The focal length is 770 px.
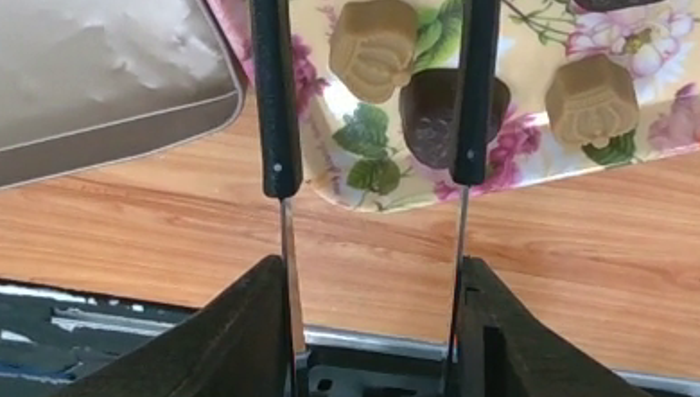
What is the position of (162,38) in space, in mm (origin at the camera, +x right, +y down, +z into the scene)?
(-53, -46, 224)

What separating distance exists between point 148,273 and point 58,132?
80mm

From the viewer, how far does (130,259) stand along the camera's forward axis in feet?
1.00

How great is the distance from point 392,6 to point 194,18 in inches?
2.21

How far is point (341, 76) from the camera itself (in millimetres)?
214

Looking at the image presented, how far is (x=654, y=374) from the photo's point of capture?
14.46 inches

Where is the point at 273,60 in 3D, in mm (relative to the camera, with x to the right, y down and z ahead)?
(-11, -21, 118)

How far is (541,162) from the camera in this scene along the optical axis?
0.24m

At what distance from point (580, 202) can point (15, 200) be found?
0.20 meters

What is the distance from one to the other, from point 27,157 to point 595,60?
7.16 inches

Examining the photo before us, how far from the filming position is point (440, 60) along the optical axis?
8.92 inches

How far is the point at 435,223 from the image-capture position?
0.940 feet

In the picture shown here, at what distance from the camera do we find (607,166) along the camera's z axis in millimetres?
238

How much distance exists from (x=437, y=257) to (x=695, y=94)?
115mm

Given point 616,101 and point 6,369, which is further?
point 6,369

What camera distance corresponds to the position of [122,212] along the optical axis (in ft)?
0.94

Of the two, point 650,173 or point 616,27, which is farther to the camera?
point 650,173

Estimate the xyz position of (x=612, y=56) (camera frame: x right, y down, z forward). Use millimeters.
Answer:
(79, -42, 224)

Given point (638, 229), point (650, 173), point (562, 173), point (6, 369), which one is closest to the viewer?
point (562, 173)

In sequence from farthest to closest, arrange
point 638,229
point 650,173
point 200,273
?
point 200,273, point 638,229, point 650,173

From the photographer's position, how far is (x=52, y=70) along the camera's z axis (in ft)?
0.77

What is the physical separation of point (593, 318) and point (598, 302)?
0.040 ft

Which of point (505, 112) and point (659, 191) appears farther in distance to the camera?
point (659, 191)
